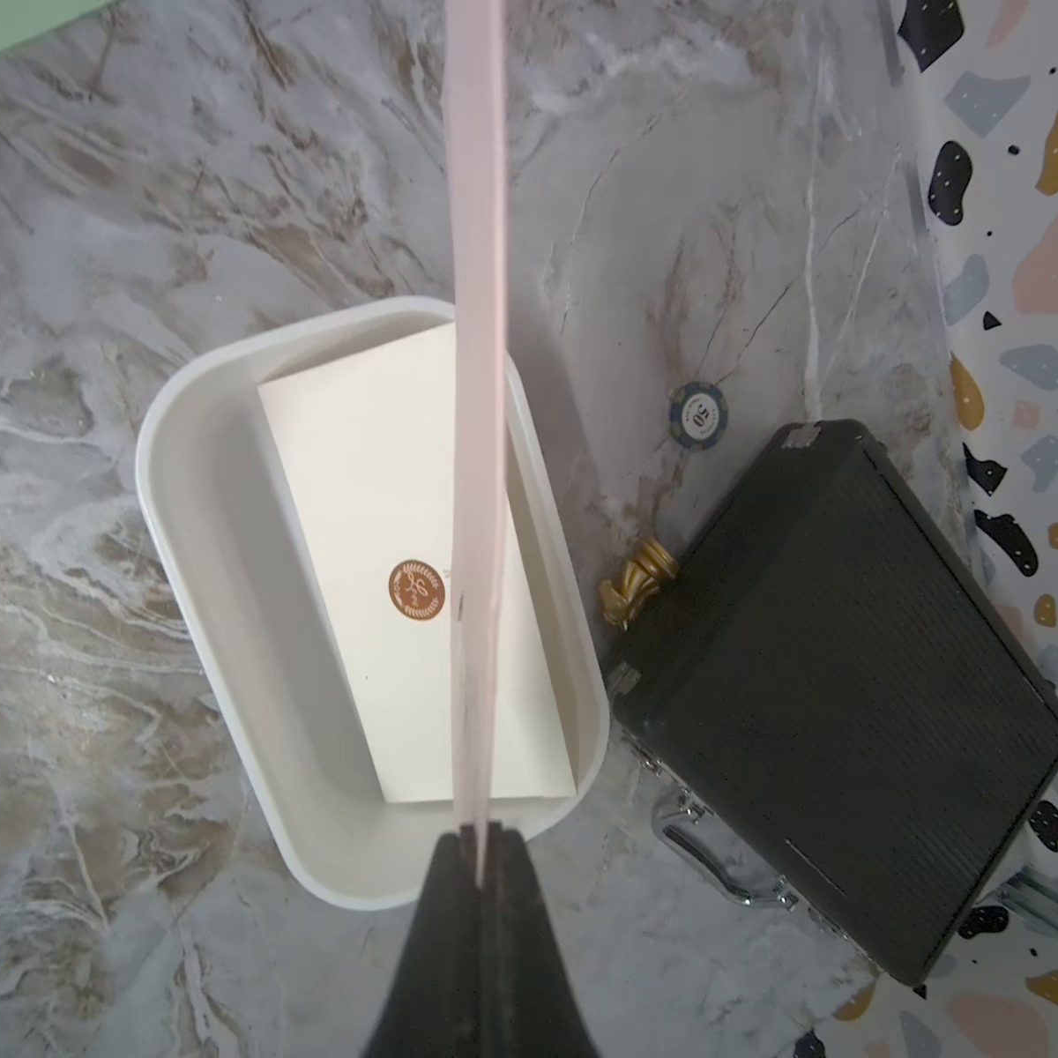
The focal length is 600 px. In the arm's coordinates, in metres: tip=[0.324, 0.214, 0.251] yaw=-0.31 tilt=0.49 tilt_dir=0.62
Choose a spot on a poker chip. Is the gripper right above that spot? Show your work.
Poker chip: pixel (698, 417)
Spot straight below the gripper: (356, 599)
Gap right in the image ≈ 0.209 m
Gap up in the image ≈ 0.092 m
Image right, in the arm's axes = (cos(yaw), sin(yaw)) = (cos(-0.31), sin(-0.31)) = (0.952, -0.305)
Image up, in the arm's axes = (-sin(yaw), cos(yaw)) = (0.305, 0.952)
Move = gap right × image right + gap up × image up = 0.209 × (0.952, -0.305) + 0.092 × (0.305, 0.952) = (0.227, 0.024) m
Target = tip + move = (0.324, 0.214) + (0.227, 0.024) = (0.551, 0.238) m
Distance to move = √(0.227² + 0.024²) = 0.228 m
Lined up (within 0.02 m)? 0.228 ≥ 0.02, so no
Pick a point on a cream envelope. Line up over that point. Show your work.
Cream envelope: pixel (381, 477)
Spot straight below the gripper: (356, 599)
Gap right in the image ≈ 0.010 m
Gap up in the image ≈ 0.058 m
Image right, in the arm's axes = (cos(yaw), sin(yaw)) = (cos(-0.31), sin(-0.31)) = (0.952, -0.305)
Image up, in the arm's axes = (-sin(yaw), cos(yaw)) = (0.305, 0.952)
Move = gap right × image right + gap up × image up = 0.010 × (0.952, -0.305) + 0.058 × (0.305, 0.952) = (0.027, 0.052) m
Target = tip + move = (0.324, 0.214) + (0.027, 0.052) = (0.351, 0.266) m
Distance to move = √(0.027² + 0.052²) = 0.059 m
Lined up before the move (within 0.02 m)? 0.059 ≥ 0.02, so no
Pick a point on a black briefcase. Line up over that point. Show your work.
Black briefcase: pixel (839, 686)
Spot straight below the gripper: (356, 599)
Gap right in the image ≈ 0.266 m
Gap up in the image ≈ -0.052 m
Image right, in the arm's axes = (cos(yaw), sin(yaw)) = (cos(-0.31), sin(-0.31)) = (0.952, -0.305)
Image up, in the arm's axes = (-sin(yaw), cos(yaw)) = (0.305, 0.952)
Move = gap right × image right + gap up × image up = 0.266 × (0.952, -0.305) + (-0.052) × (0.305, 0.952) = (0.237, -0.131) m
Target = tip + move = (0.324, 0.214) + (0.237, -0.131) = (0.561, 0.083) m
Distance to move = √(0.237² + (-0.131)²) = 0.271 m
Lined up before the move (within 0.02 m)? 0.271 ≥ 0.02, so no
